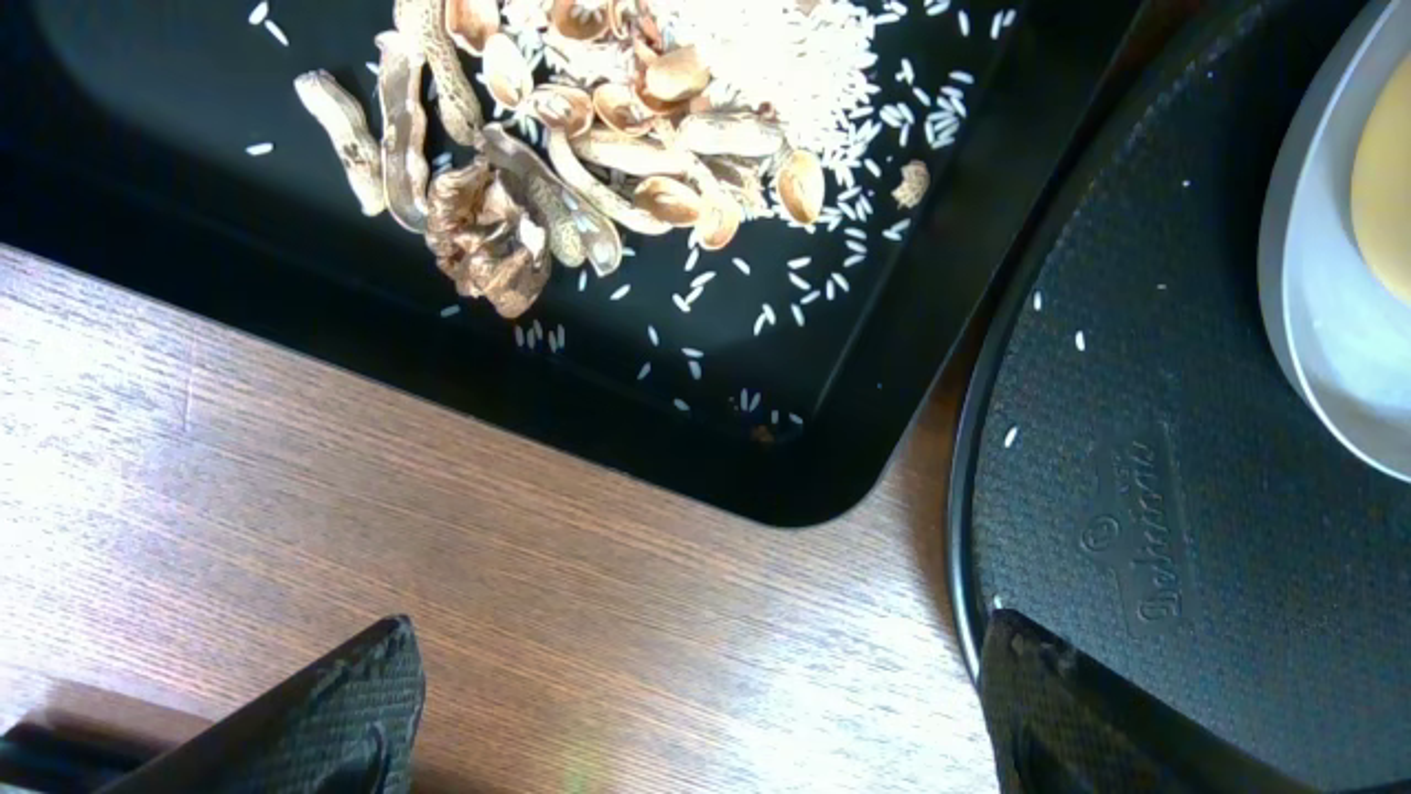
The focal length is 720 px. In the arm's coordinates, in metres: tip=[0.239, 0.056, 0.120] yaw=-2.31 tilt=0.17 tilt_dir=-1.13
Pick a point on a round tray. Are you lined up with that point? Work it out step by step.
Round tray: pixel (1147, 486)
Going straight down, the gripper lands at: (677, 384)
Offset right in the picture ≈ 0.160 m
Offset up in the picture ≈ -0.039 m
Picture right, in the arm's axes = (cos(yaw), sin(yaw)) = (cos(-2.31), sin(-2.31)) = (-0.674, -0.739)
Picture up, in the arm's axes = (-sin(yaw), cos(yaw)) = (0.739, -0.674)
Move = offset right × picture right + offset up × picture up = 0.160 × (-0.674, -0.739) + (-0.039) × (0.739, -0.674) = (-0.137, -0.092) m
New position = tip + move = (0.239, 0.056) + (-0.137, -0.092) = (0.102, -0.036) m
Distance to move = √((-0.137)² + (-0.092)²) = 0.165 m
Lined up (within 0.02 m)? 0.165 ≥ 0.02, so no
